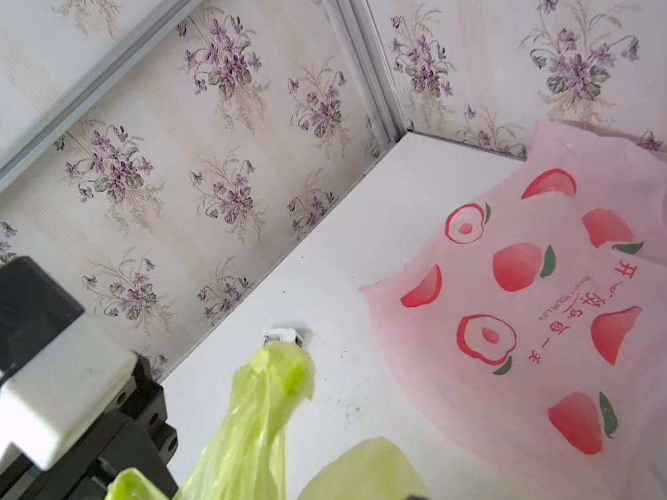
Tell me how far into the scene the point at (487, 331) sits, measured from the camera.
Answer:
Depth: 0.536 m.
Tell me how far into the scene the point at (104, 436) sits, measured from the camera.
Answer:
Depth: 0.156 m.
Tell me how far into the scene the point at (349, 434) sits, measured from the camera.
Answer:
Depth: 0.518 m.
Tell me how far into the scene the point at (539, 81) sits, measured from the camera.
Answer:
Depth: 0.620 m.
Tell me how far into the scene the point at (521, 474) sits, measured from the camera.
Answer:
Depth: 0.435 m.
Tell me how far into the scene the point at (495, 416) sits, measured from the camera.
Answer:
Depth: 0.473 m.
